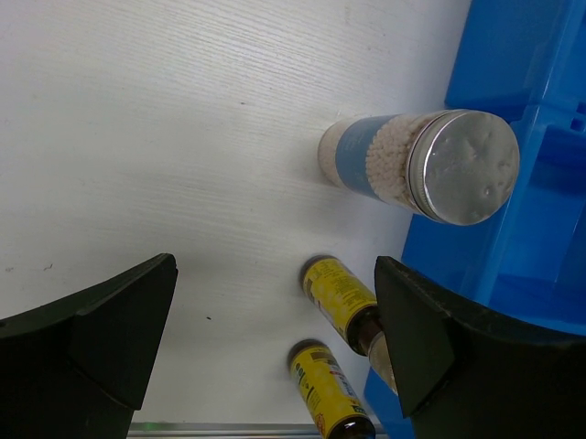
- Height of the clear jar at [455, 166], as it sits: 0.15 meters
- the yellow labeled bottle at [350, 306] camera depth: 0.24 meters
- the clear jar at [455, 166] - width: 0.05 meters
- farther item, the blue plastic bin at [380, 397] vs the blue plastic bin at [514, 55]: the blue plastic bin at [380, 397]
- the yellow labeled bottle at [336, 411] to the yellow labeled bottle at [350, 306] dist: 0.08 meters
